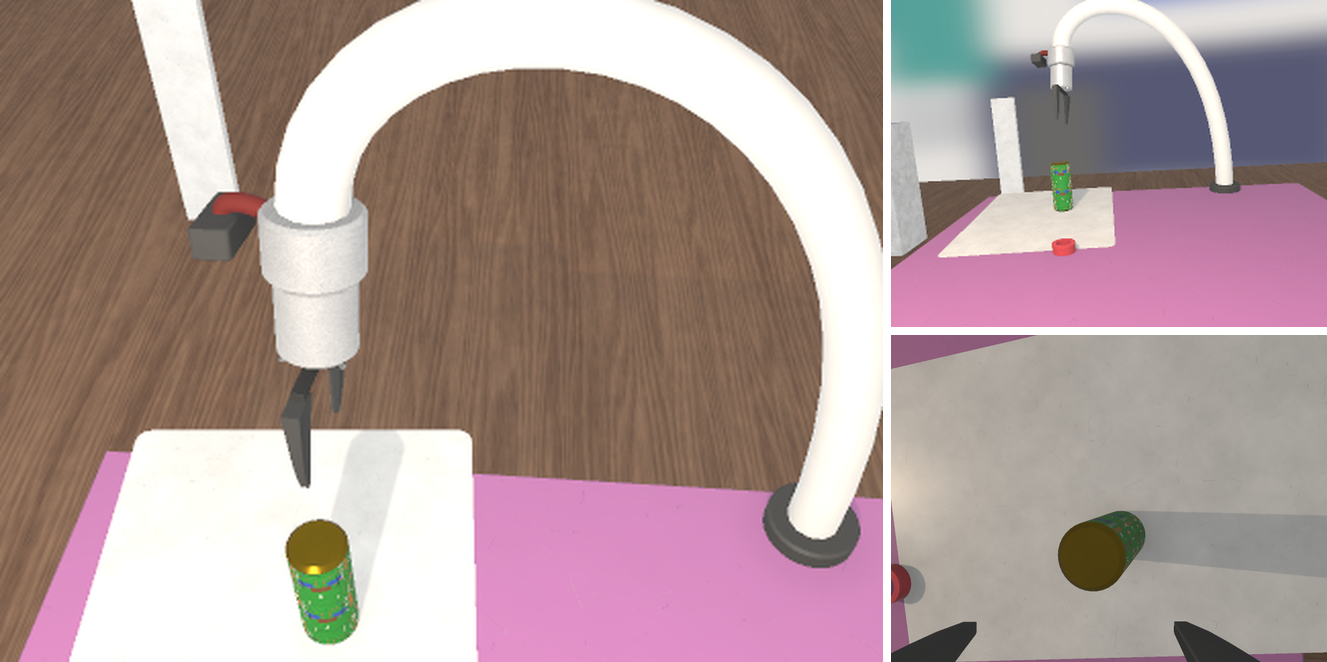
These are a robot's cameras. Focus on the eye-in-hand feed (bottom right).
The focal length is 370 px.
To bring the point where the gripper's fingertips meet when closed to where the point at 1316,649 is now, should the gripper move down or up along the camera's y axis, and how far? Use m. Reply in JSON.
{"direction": "down", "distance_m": 0.092}

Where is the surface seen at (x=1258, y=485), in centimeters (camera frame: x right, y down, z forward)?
(15.2, -1.3, 37.1)

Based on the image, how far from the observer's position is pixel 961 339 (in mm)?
437

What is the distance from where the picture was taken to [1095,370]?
403mm

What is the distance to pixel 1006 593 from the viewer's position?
1.426 ft

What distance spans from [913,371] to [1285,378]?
16.82 inches

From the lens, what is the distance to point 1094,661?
415 millimetres

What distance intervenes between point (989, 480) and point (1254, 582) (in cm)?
31.6

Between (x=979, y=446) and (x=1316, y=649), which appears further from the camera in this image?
(x=979, y=446)

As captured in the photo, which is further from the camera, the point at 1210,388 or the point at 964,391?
the point at 964,391

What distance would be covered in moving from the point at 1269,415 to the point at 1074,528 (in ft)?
0.764

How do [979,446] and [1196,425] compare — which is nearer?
[1196,425]

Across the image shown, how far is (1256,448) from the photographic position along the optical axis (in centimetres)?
37.0

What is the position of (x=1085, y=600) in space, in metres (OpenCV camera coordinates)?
(-0.026, 0.116, 0.414)

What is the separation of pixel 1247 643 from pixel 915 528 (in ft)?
1.343

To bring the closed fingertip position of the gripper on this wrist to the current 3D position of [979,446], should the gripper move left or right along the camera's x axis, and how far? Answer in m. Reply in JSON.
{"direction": "left", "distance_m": 0.139}

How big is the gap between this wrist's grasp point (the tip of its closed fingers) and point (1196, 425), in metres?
0.277

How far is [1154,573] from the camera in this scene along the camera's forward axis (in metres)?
0.396

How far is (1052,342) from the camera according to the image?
0.413 m

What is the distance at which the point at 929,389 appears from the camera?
17.64 inches

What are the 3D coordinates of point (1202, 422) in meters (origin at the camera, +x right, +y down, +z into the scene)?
(0.097, -0.079, 0.381)

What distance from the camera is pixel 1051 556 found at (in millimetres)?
421

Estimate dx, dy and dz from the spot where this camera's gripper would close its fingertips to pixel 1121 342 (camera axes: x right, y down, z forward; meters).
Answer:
(0.029, -0.226, 0.232)

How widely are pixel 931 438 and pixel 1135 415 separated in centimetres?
25.3

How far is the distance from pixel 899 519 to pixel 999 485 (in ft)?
0.475
